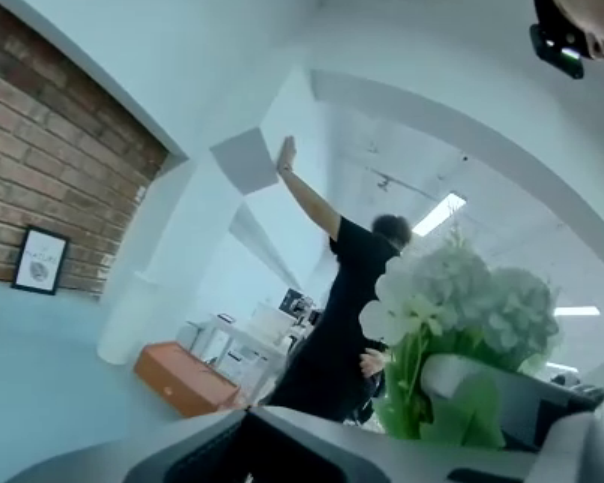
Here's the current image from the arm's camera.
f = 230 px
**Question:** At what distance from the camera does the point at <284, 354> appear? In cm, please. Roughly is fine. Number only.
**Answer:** 135

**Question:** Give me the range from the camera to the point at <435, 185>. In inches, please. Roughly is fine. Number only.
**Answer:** 110

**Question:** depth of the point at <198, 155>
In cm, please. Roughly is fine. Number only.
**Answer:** 83

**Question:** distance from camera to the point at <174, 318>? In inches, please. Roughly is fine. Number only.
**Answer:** 37

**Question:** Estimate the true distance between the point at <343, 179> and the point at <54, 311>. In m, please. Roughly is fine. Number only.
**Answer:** 3.59

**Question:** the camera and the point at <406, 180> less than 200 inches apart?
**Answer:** yes

